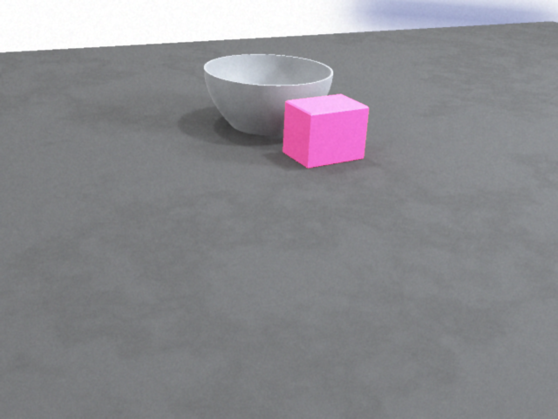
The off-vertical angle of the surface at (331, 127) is 0 deg.
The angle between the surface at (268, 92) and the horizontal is 84 deg.
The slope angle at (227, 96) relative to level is 74 deg.
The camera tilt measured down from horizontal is 25 deg.
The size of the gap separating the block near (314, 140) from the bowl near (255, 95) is 14 mm.
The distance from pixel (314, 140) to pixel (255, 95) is 65 mm.
